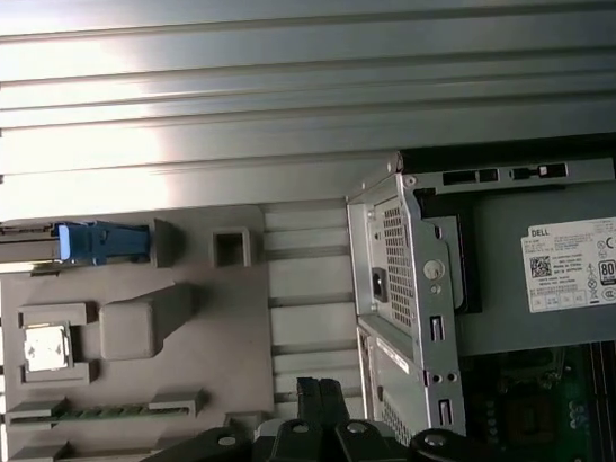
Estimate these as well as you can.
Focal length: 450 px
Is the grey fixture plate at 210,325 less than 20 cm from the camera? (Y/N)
N
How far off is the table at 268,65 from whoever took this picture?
37.9 cm
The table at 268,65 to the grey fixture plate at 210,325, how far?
22.4 cm
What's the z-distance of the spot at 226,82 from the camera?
37.7 cm
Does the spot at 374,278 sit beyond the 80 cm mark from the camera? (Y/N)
N
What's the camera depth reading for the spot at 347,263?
37.7 cm
